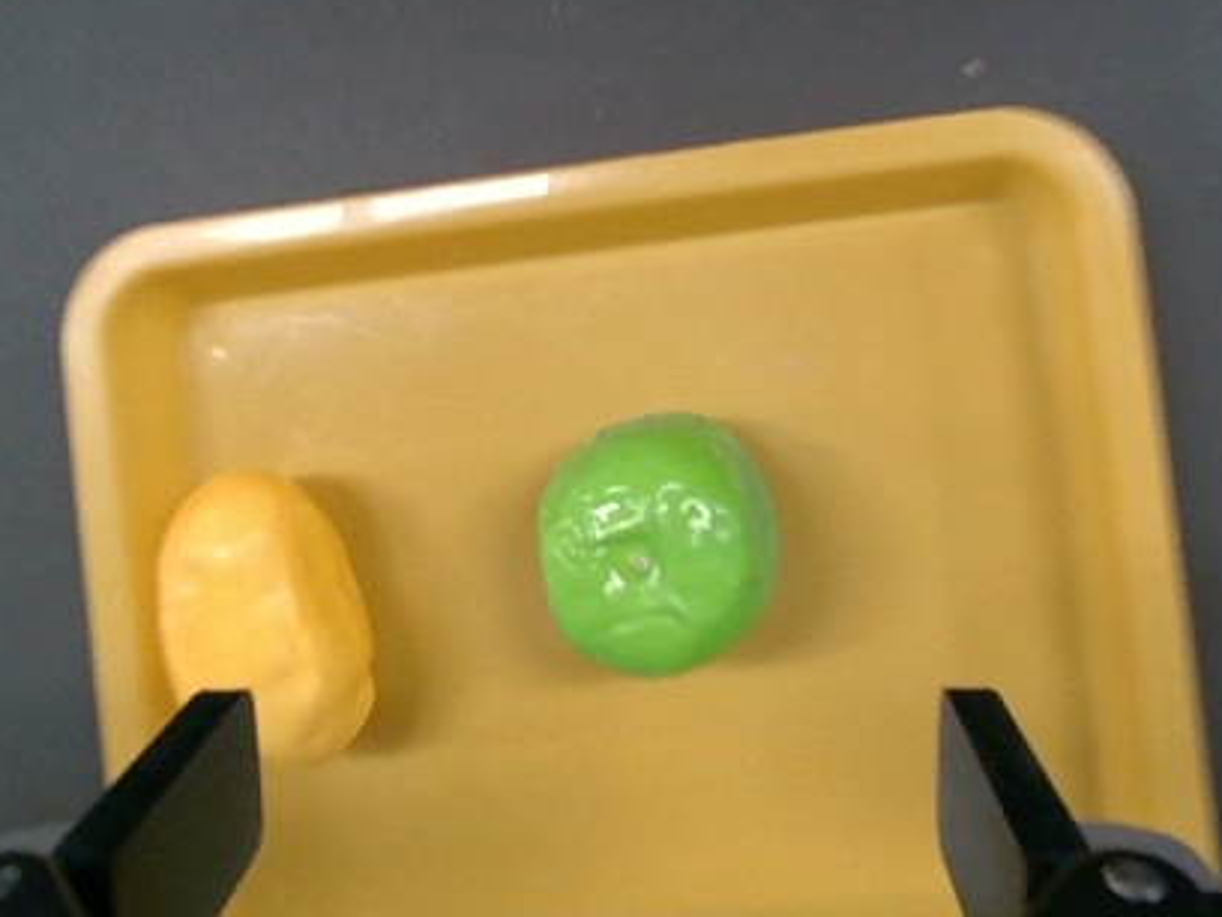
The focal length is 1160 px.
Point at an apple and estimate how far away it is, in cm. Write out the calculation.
Position in the image: (660, 540)
Opposite edges: (619, 427), (697, 663)
Span in pixels = √((697 − 619)² + (663 − 427)²) = 249 px
True span ≈ 6.6 cm
Distance from the camera = focal length × true span ÷ span in pixels = 1160 × 6.6 ÷ 249 = 30.7 cm
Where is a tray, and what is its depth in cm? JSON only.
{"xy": [582, 196], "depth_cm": 35.5}
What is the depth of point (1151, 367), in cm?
33.3
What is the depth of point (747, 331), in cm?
37.2
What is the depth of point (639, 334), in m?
0.376
